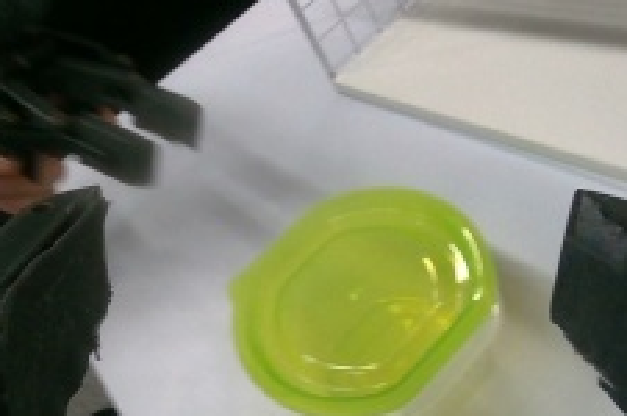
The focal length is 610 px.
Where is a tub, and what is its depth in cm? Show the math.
Location: (362, 303)
Edge pixels: (292, 410), (438, 200)
Apparent span = √((438 - 292)² + (410 - 200)²) = 256 px
Real span ≈ 9.7 cm
Distance from the camera = focal length × real span / apparent span = 610 × 9.7 / 256 = 23.1 cm
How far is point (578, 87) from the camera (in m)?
0.319
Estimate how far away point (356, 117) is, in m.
0.417
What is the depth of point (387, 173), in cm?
36.5
